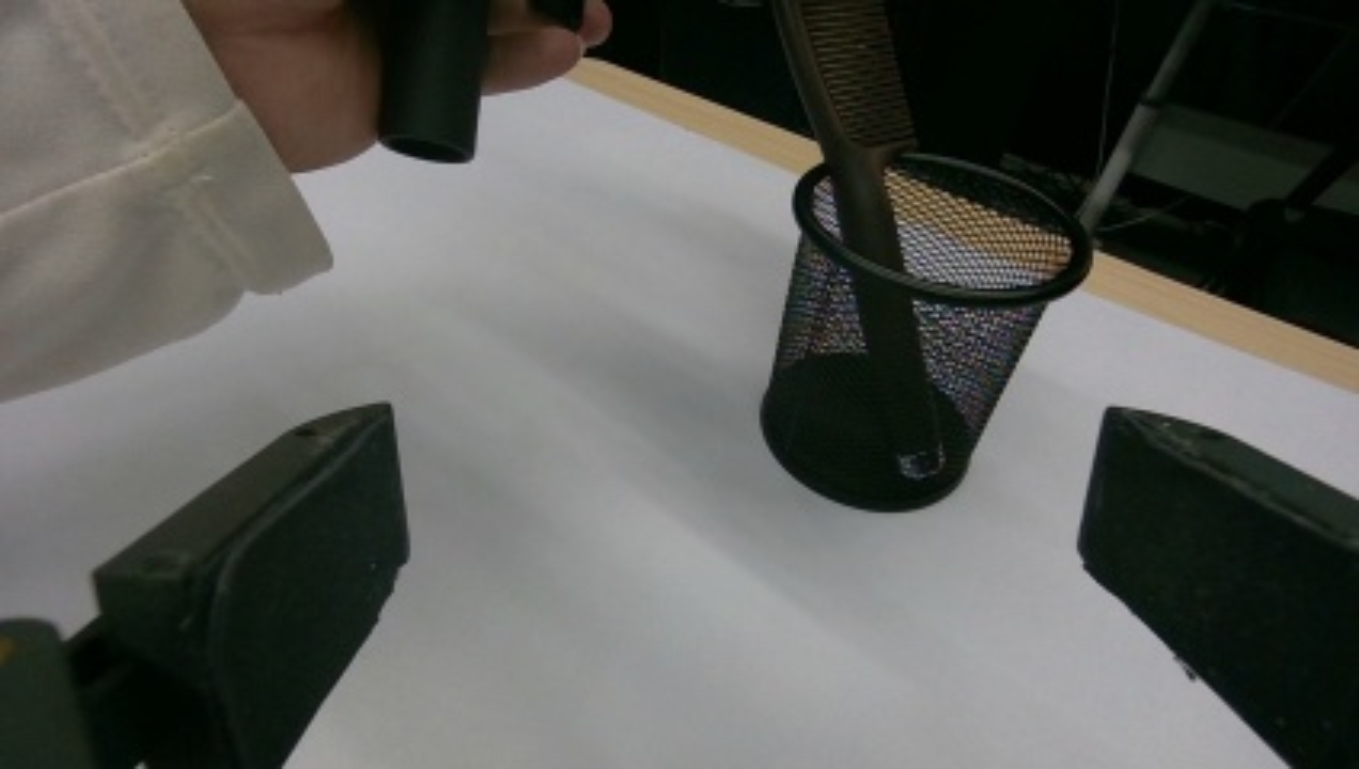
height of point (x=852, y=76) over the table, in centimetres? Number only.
12.2
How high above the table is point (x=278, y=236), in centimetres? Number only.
10.2
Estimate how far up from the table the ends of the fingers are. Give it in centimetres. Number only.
11.7
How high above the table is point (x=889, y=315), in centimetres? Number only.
8.3
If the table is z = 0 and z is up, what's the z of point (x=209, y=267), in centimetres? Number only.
9.8
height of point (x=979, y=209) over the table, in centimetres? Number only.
8.7
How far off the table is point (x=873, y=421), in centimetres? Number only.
4.0
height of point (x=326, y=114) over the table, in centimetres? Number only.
12.5
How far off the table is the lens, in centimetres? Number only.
19.7
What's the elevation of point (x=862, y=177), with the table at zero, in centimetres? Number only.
9.9
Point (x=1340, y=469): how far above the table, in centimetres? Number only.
0.0
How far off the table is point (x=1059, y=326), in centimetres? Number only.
0.0
